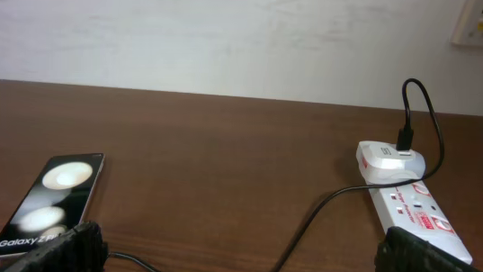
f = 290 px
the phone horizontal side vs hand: Left.
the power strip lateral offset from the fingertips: 17.5 centimetres right.
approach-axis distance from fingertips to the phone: 17.7 centimetres.
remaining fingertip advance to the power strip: 18.0 centimetres.
